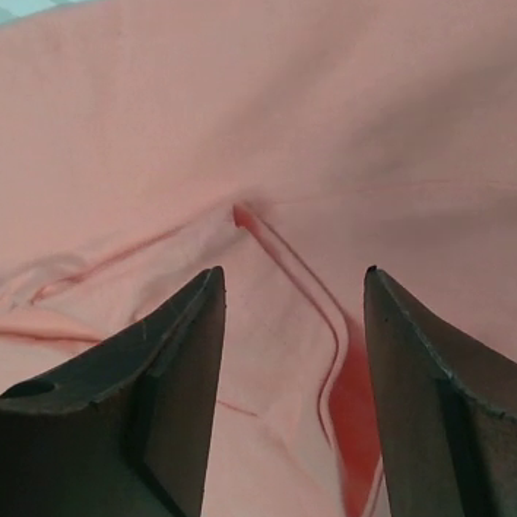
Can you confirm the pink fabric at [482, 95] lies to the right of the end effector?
Yes.
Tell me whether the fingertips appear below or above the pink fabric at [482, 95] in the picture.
Below.
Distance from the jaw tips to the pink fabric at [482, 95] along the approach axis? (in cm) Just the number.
6.4
